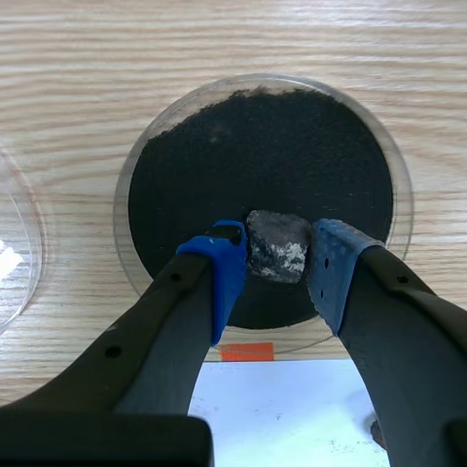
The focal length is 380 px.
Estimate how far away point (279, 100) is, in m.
0.111
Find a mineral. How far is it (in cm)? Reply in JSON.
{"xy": [277, 246], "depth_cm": 13.6}
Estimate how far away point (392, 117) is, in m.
0.114
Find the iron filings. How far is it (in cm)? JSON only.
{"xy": [261, 157], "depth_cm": 11.6}
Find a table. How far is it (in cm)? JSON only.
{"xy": [223, 40], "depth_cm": 10.5}
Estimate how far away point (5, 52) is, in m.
0.106
